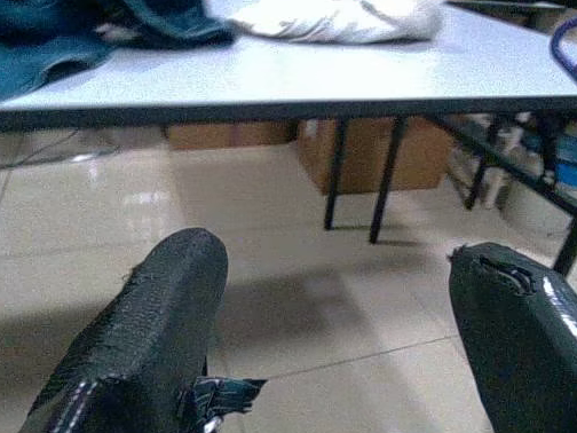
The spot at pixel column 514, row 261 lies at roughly 3 in from the camera.
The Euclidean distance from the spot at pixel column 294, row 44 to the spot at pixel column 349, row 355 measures 29 in.
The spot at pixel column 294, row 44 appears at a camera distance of 23 in.
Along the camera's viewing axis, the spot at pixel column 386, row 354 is 43 in out.
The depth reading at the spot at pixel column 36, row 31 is 17 in.
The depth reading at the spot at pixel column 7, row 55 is 15 in.
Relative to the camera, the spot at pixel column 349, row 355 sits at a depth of 43 in.
